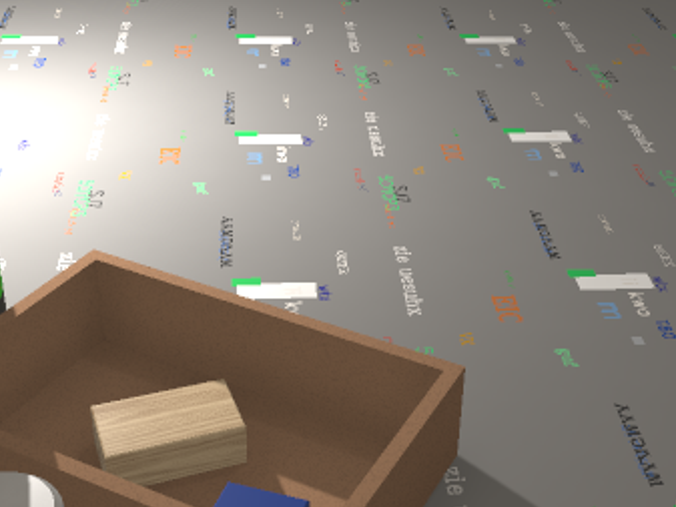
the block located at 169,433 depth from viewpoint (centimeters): 74.3
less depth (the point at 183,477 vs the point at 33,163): point at 183,477
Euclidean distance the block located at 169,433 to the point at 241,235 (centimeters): 31.5
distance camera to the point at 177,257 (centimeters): 99.3
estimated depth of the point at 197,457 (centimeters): 74.9
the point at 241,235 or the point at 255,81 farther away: point at 255,81
